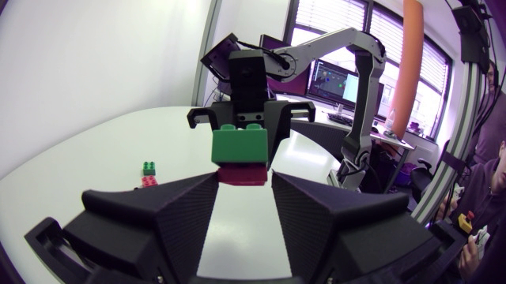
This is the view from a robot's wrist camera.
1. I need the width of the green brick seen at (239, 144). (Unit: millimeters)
approx. 18 millimeters
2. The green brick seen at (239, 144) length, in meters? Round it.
approx. 0.03 meters
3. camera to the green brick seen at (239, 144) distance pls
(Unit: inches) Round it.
approx. 4 inches
